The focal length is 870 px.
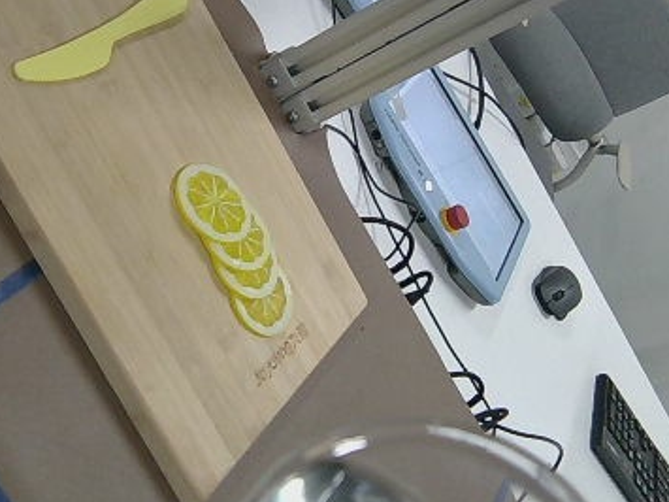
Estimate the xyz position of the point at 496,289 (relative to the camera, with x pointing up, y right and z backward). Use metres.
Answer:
(-0.046, 0.198, -1.075)

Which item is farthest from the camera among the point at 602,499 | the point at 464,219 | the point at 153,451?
the point at 602,499

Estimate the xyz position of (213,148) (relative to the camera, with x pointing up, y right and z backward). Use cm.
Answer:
(7.1, -8.3, -59.4)

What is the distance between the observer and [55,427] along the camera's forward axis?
455 mm

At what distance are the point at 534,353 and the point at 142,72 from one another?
77.1cm

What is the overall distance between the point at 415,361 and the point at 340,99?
23.1 cm

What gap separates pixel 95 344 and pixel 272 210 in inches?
7.31

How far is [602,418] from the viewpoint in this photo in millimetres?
1249

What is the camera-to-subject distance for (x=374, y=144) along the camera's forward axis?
1006mm

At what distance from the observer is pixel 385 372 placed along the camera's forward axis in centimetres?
70.4

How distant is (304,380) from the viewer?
0.596m

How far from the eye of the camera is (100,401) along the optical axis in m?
0.482

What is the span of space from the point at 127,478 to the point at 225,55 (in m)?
0.309

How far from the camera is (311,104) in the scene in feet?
2.247

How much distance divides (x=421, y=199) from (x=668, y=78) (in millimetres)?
1531

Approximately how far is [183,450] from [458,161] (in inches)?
27.76

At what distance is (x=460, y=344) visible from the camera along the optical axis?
1027 mm

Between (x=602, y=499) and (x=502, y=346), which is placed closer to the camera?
(x=502, y=346)

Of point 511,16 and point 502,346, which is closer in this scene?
point 511,16

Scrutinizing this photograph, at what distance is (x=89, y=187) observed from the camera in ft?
1.629

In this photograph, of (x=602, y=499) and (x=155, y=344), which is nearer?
(x=155, y=344)

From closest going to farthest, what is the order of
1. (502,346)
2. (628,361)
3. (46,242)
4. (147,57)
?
1. (46,242)
2. (147,57)
3. (502,346)
4. (628,361)

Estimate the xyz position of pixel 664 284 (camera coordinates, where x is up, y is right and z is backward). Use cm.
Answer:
(-10.0, 102.2, -273.7)
